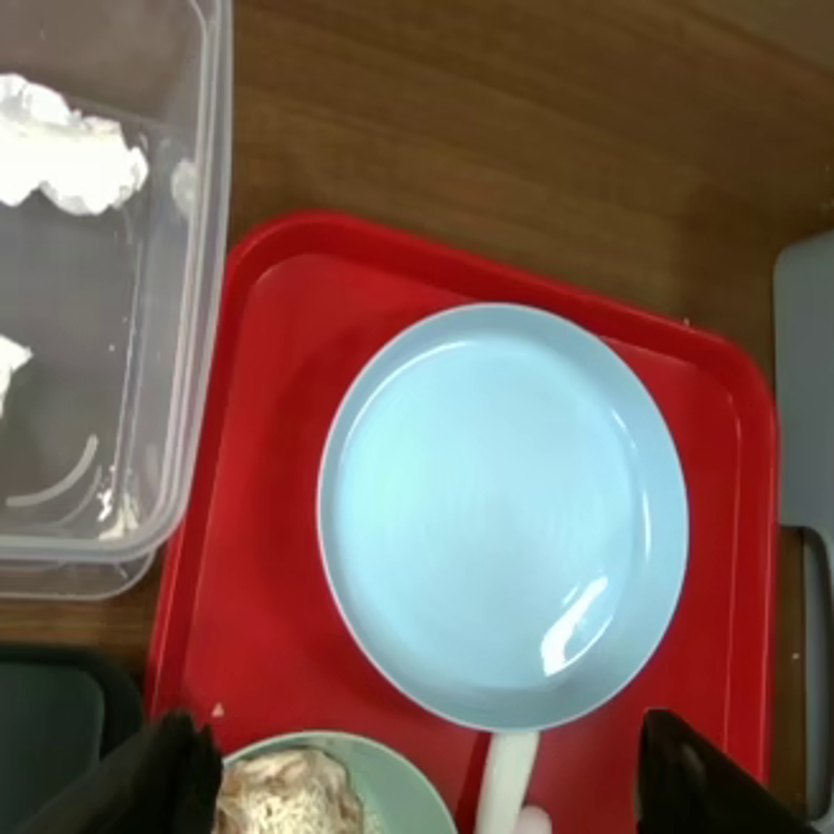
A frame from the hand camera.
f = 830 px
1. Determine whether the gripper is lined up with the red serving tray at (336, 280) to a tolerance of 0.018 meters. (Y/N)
N
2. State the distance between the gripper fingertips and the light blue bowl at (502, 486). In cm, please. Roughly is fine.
Around 28 centimeters
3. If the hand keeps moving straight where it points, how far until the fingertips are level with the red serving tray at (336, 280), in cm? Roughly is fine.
Around 28 centimeters
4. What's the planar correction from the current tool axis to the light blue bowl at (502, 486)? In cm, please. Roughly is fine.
Right 3 centimeters and down 10 centimeters
